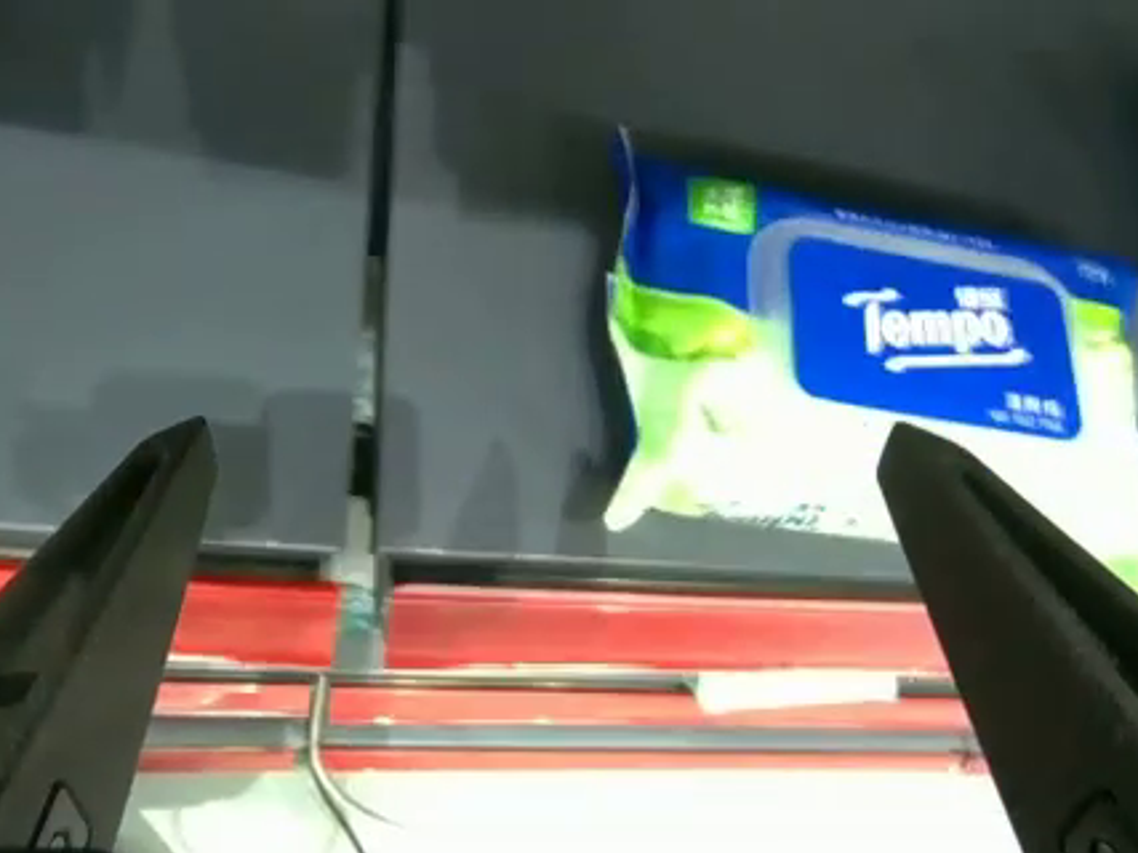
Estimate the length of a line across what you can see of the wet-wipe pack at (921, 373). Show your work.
Real size ≈ 17.0 cm
Edge pixels: (611, 333), (1137, 402)
Size in pixels = sqrt((1137 - 611)^2 + (402 - 333)^2) = 531 px
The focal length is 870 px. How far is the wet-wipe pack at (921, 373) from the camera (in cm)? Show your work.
Depth = focal length * real size / size in pixels = 870 * 17.0 / 531 = 27.9 cm
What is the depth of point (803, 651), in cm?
29.7
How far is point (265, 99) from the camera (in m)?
0.300
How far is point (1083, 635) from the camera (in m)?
0.084
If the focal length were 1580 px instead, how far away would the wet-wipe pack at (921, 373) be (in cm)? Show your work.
Depth = focal length * real size / size in pixels = 1580 * 17.0 / 531 = 50.6 cm
